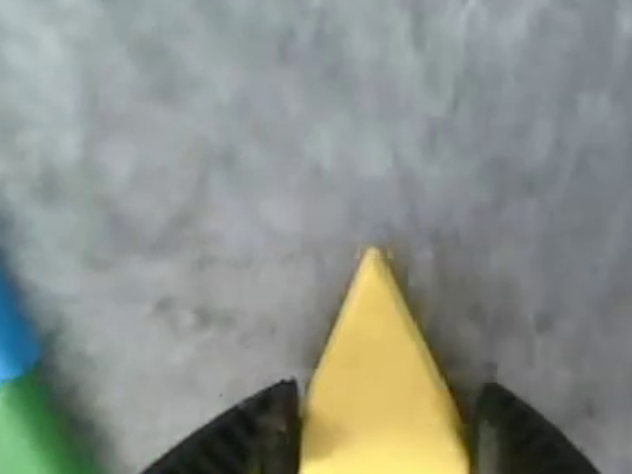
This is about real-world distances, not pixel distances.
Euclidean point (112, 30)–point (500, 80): 5.0 cm
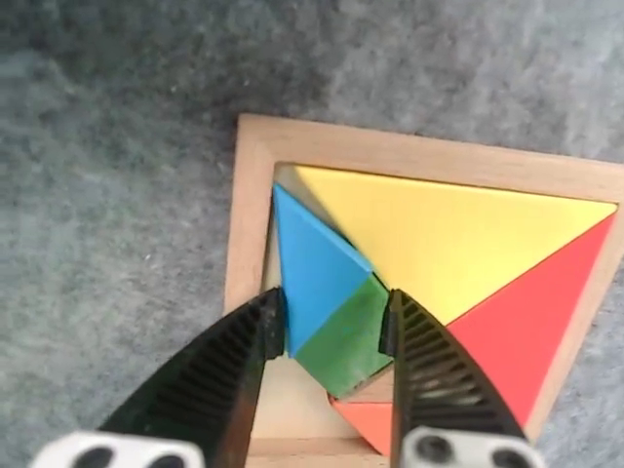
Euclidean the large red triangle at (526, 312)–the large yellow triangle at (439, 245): 4.6 cm
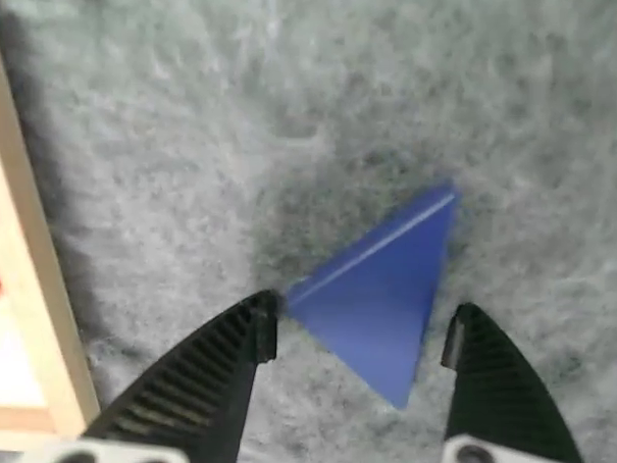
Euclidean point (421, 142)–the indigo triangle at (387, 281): 3.5 cm
